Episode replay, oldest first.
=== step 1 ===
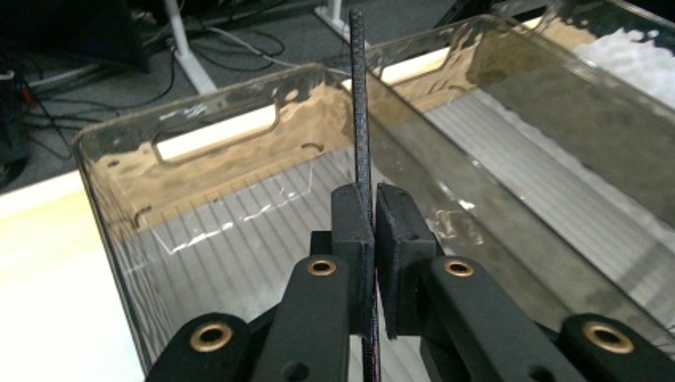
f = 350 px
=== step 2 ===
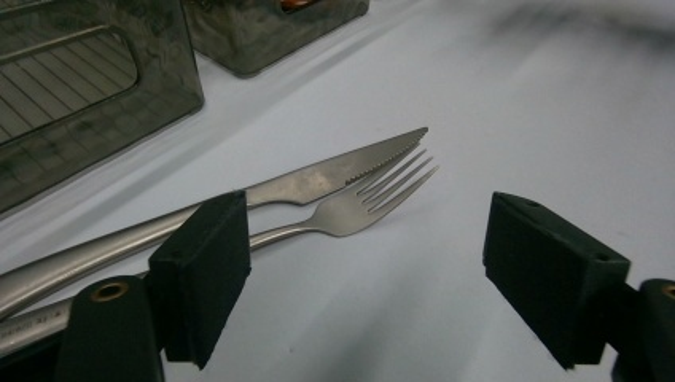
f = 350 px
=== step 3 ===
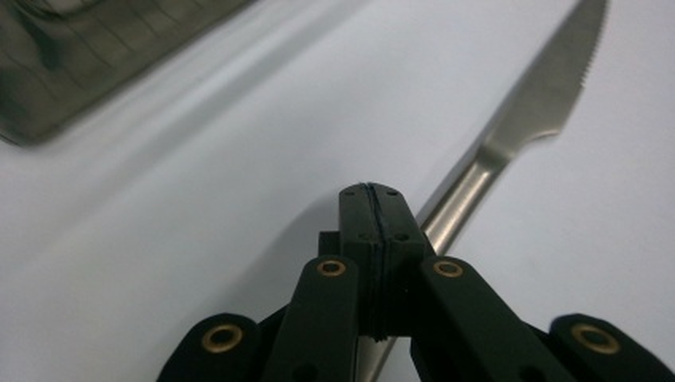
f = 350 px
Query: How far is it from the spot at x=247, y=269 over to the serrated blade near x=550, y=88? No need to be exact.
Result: 13 centimetres
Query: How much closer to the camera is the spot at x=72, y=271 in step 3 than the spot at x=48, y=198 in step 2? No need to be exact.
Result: 6 centimetres
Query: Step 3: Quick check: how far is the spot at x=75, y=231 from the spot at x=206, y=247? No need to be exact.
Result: 4 centimetres
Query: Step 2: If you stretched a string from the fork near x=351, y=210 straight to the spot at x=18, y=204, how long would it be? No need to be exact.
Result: 16 centimetres
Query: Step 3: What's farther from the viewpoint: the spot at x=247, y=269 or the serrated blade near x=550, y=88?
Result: The serrated blade near x=550, y=88
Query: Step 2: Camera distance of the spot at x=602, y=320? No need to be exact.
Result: 7 centimetres
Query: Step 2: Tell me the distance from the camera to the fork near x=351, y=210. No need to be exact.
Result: 18 centimetres
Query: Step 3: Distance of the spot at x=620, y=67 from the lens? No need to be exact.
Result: 14 centimetres
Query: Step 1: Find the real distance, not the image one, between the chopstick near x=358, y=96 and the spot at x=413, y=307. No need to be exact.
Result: 9 centimetres
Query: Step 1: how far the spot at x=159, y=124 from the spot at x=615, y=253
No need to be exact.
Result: 33 centimetres
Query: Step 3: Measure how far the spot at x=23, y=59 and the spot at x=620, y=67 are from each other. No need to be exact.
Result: 23 centimetres
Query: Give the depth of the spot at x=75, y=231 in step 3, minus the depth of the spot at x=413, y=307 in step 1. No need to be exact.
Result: 3 centimetres
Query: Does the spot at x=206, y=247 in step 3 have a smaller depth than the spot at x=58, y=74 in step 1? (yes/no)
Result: Yes
